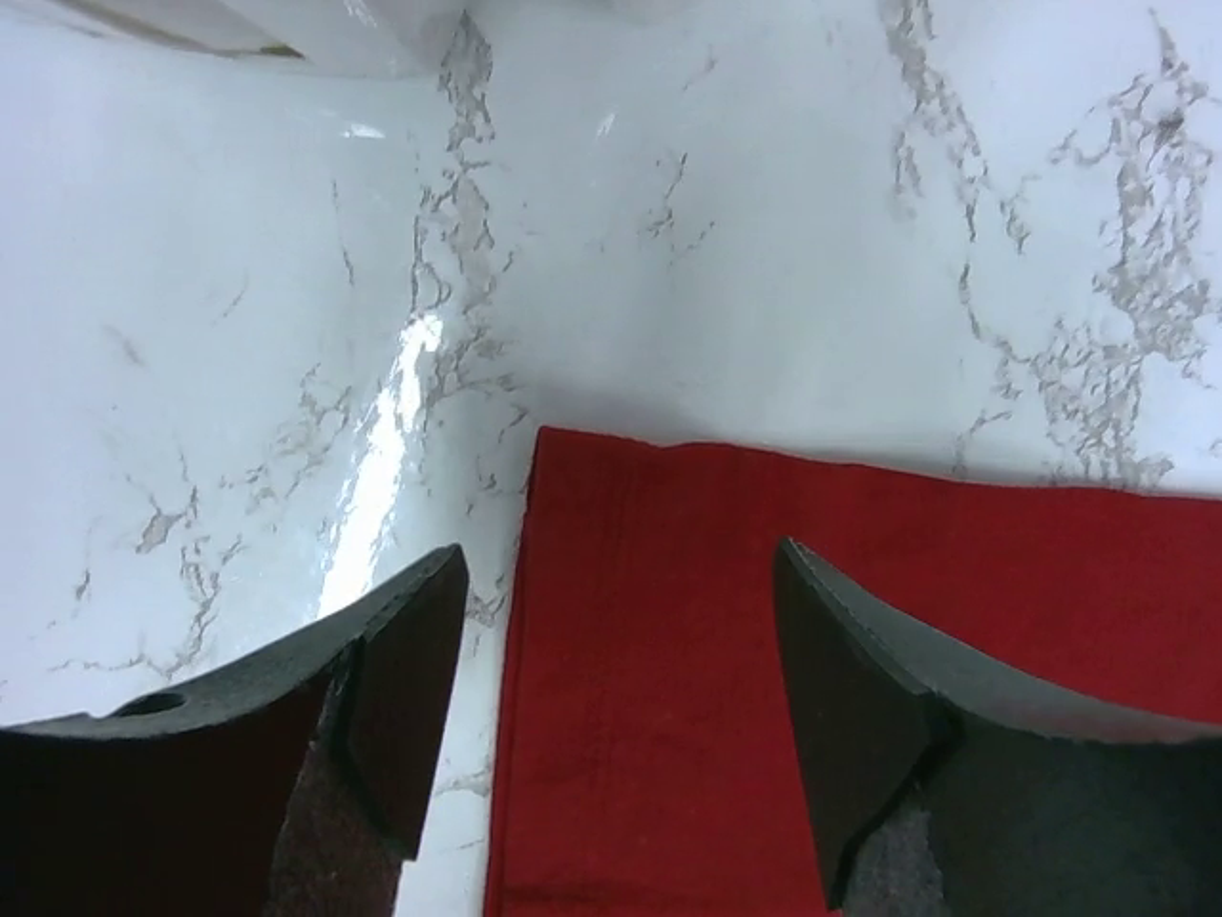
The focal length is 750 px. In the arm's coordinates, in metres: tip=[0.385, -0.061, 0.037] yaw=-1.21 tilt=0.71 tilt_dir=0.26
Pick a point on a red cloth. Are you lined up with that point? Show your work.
Red cloth: at (646, 791)
Where the gripper would land if it went straight down: (605, 525)
Gap right in the picture ≈ 0.009 m
Gap up in the picture ≈ -0.069 m
Picture right, in the arm's axes = (cos(yaw), sin(yaw)) = (cos(-1.21), sin(-1.21)) = (0.353, -0.936)
Picture up, in the arm's axes = (-sin(yaw), cos(yaw)) = (0.936, 0.353)
Move = gap right × picture right + gap up × picture up = 0.009 × (0.353, -0.936) + (-0.069) × (0.936, 0.353) = (-0.061, -0.033) m
Target = tip + move = (0.385, -0.061) + (-0.061, -0.033) = (0.324, -0.094) m
Distance to move = √((-0.061)² + (-0.033)²) = 0.069 m
Lined up (within 0.02 m)? 0.069 ≥ 0.02, so no
